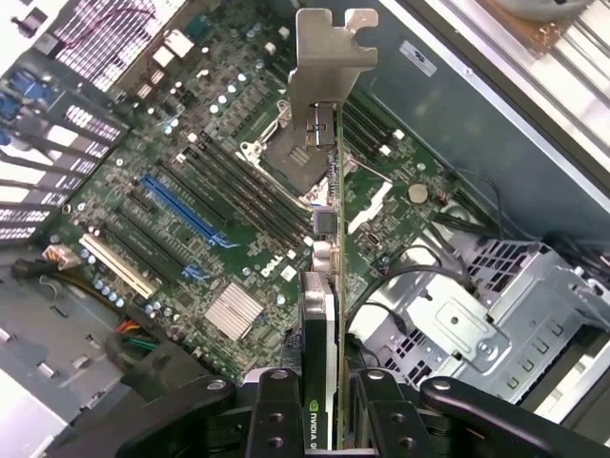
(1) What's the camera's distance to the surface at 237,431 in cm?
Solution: 9.5 centimeters
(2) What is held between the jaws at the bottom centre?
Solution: An NVIDIA graphics card
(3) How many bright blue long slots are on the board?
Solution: There is one bright blue long slot.
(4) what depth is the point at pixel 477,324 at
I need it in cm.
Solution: 30.3 centimeters
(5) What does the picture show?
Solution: A gripper holds an NVIDIA graphics card upright above the green motherboard of an open computer case.
